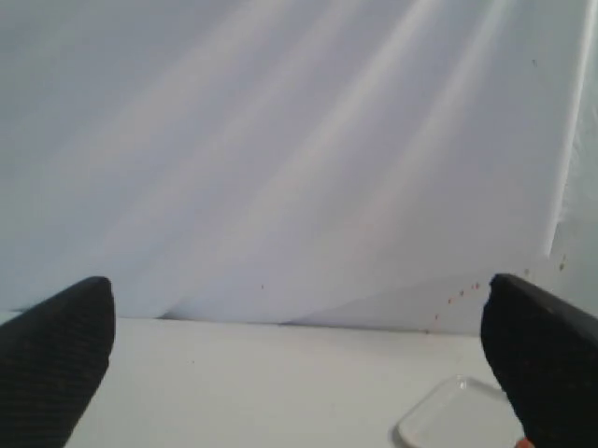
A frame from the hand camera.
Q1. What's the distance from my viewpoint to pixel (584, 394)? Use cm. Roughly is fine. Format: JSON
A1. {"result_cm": 8}

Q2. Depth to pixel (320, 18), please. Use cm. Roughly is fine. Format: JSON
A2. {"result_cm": 65}

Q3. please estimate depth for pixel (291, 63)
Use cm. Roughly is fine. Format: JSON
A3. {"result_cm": 66}

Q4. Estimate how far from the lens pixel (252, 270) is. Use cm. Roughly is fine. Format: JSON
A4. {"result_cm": 74}

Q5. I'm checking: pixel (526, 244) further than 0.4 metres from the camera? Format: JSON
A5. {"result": true}

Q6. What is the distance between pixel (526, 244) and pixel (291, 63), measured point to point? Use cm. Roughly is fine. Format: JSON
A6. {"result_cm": 48}

